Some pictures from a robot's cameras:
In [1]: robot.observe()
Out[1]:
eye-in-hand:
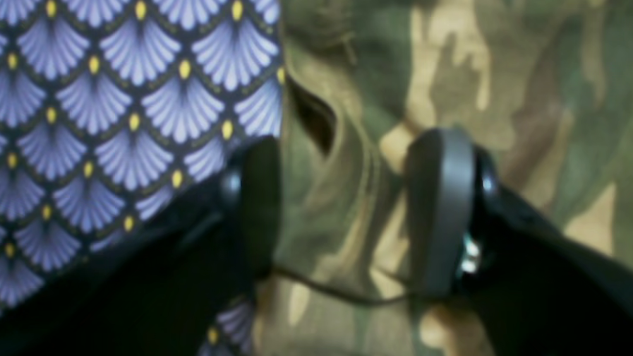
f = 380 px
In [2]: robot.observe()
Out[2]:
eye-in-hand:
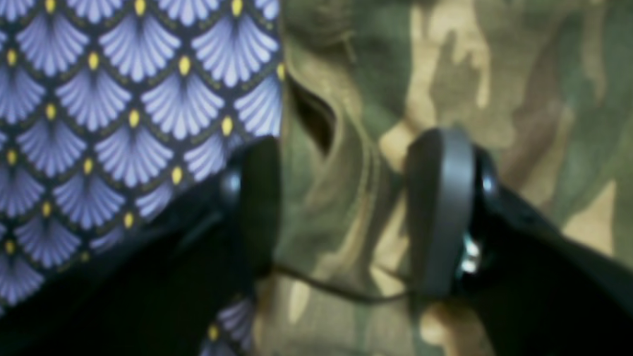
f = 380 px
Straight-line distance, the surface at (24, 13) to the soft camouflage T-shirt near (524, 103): 18.4 cm.
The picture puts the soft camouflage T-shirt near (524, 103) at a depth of 10.7 cm.
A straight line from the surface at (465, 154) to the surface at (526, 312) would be 3.5 cm long.
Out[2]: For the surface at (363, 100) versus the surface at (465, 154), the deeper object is the surface at (363, 100).
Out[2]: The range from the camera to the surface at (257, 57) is 12.9 cm.
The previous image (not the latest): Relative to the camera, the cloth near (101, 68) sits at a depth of 15.0 cm.
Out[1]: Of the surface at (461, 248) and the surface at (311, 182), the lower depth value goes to the surface at (461, 248).
